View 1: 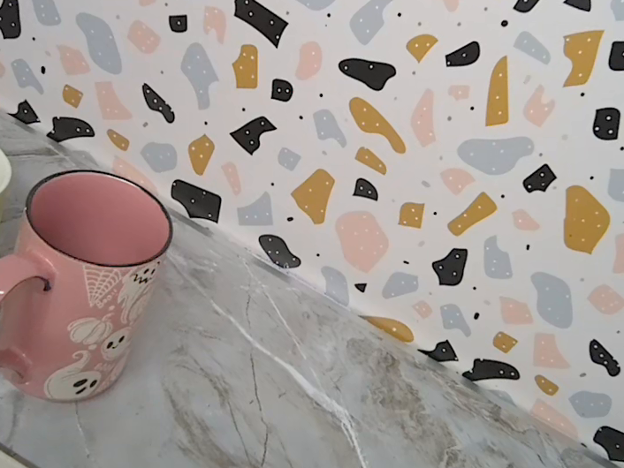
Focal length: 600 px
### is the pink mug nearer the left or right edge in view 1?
Left.

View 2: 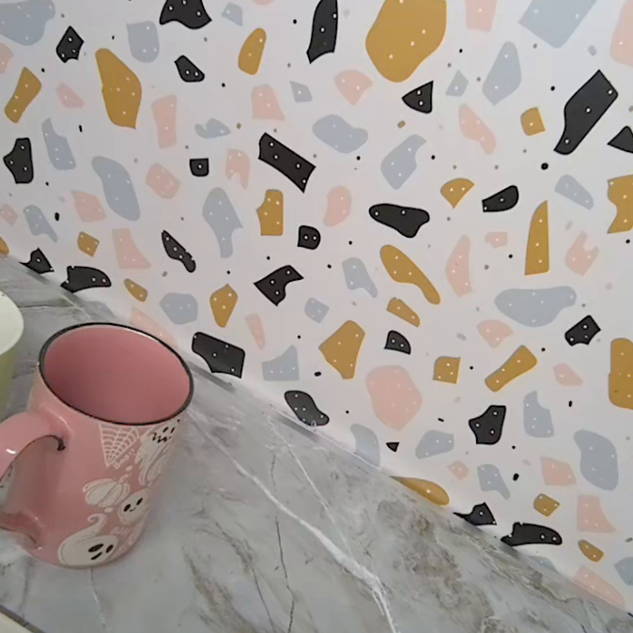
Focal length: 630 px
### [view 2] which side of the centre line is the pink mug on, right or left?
Left.

